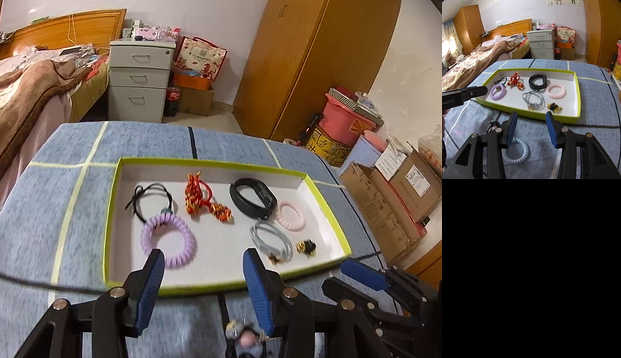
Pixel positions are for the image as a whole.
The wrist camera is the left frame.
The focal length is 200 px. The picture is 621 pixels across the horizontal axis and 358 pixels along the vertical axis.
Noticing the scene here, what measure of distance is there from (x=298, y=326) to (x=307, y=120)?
1.19m

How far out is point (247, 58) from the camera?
151.3cm

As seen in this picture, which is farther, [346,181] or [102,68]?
[102,68]

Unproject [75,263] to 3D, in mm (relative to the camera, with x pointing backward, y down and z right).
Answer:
(-137, 74, -131)

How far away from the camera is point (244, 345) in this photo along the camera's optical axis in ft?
0.41

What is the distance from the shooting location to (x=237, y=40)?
139.9 centimetres

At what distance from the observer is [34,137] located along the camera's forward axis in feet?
1.26

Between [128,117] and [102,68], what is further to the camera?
[128,117]

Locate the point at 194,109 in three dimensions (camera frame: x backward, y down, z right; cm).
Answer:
(-155.5, -56.2, -20.7)

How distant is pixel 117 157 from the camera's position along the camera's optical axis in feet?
0.83

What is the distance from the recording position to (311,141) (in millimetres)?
1101

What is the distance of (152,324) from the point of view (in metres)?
0.12

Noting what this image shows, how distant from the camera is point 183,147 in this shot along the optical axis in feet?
1.03

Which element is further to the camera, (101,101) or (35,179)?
(101,101)

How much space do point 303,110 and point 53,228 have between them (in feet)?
3.85

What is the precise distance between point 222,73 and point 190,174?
162.7 centimetres

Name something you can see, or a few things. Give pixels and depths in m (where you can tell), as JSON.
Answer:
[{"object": "gold-black clip", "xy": [306, 247], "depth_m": 0.222}, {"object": "black band", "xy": [253, 197]}, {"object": "pink coil", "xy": [292, 215], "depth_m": 0.270}, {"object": "black cord", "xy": [153, 199]}, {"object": "thin black cable", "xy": [25, 281]}, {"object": "pink charm", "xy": [247, 340], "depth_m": 0.128}]

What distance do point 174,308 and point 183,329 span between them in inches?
0.81
